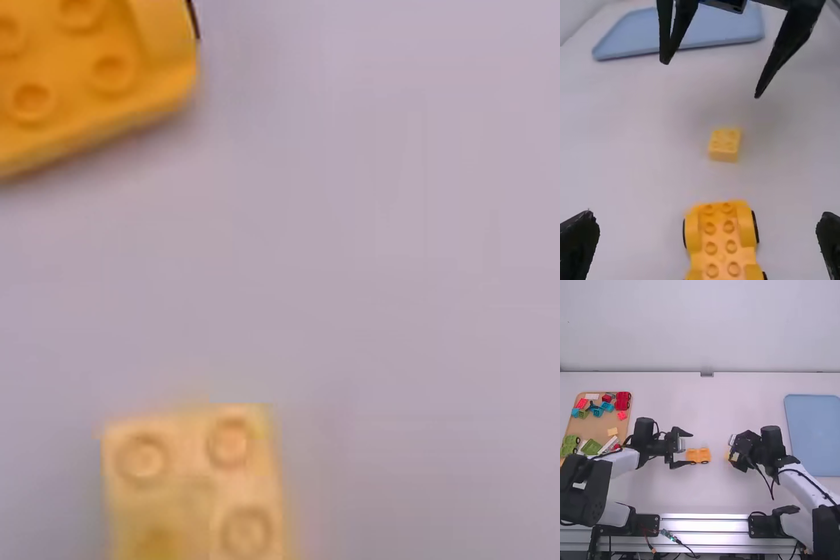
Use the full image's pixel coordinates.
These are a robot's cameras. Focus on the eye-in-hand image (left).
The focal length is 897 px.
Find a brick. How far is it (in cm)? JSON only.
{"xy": [199, 538], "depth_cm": 15.6}
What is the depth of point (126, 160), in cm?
19.6
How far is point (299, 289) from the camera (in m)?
0.20
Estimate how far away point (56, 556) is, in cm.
16.8
